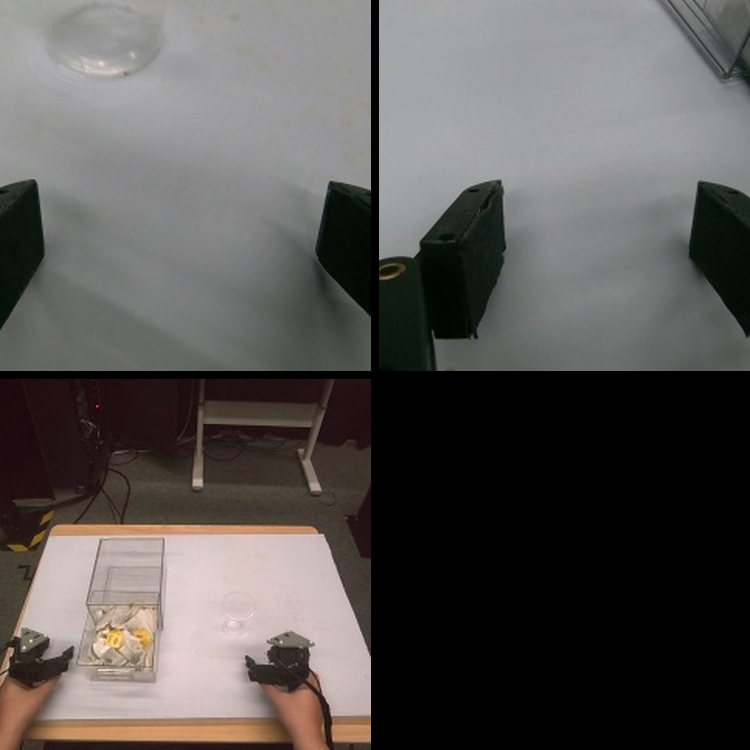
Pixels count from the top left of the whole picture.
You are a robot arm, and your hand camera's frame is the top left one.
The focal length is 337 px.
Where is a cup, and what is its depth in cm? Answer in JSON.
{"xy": [105, 39], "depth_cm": 14.2}
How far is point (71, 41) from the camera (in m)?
0.141
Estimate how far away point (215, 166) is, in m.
0.116
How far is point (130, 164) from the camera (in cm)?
11.5
